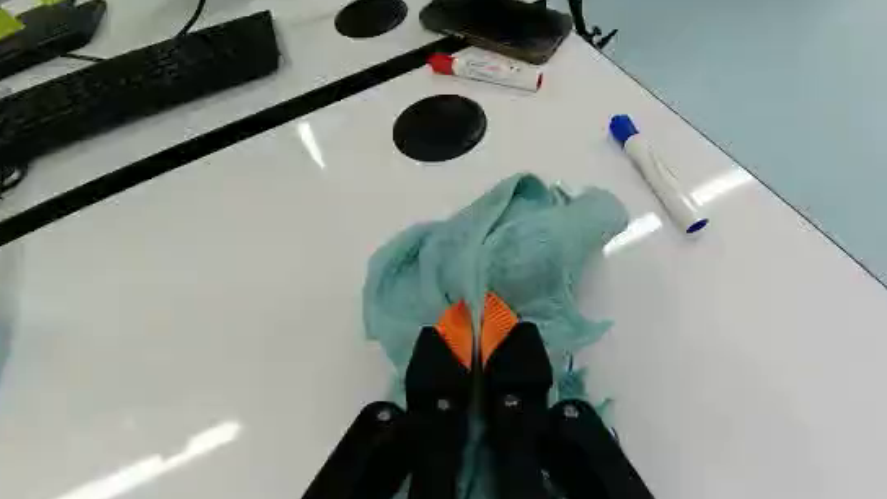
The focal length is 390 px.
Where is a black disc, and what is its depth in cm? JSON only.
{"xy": [442, 126], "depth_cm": 37.0}
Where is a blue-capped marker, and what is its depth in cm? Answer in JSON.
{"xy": [680, 207], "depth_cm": 28.8}
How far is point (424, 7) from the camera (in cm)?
44.8
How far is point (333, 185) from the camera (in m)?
0.347
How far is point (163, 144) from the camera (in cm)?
39.9
